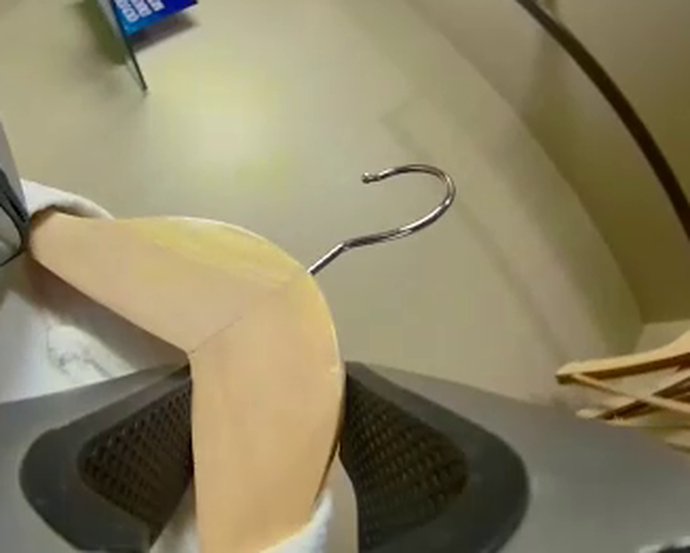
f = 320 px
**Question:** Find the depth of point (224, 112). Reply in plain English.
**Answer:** Looking through the camera, point (224, 112) is about 17.6 inches away.

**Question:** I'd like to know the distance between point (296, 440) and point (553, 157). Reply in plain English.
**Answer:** As the crow flies, point (296, 440) to point (553, 157) is 32.5 inches.

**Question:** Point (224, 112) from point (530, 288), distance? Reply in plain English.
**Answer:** The real-world distance between point (224, 112) and point (530, 288) is approximately 25.0 inches.

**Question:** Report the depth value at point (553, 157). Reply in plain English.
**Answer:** The camera sees point (553, 157) at a depth of 26.3 inches.

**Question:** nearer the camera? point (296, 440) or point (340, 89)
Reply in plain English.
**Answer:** Depth-wise, of point (296, 440) and point (340, 89), the nearer is point (296, 440).

